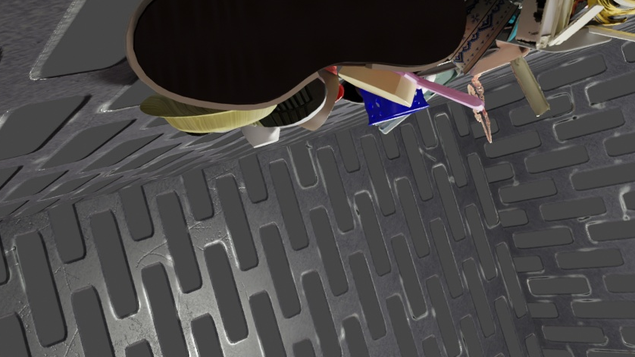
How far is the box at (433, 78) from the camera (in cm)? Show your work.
Edge pixels: (379, 130), (454, 69)
Actual size ~ 18.6 cm
Size in pixels = sqrt((454 - 379)**2 + (130 - 69)**2) = 97 px
Focal length ~ 700 px
Depth = focal length * actual size / size in pixels = 700 * 18.6 / 97 = 134.2 cm
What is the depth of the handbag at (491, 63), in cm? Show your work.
Edge pixels: (526, 48), (487, 141)
Actual size ~ 18.4 cm
Size in pixels = sqrt((526 - 487)**2 + (141 - 48)**2) = 101 px
Depth = focal length * actual size / size in pixels = 700 * 18.4 / 101 = 127.5 cm
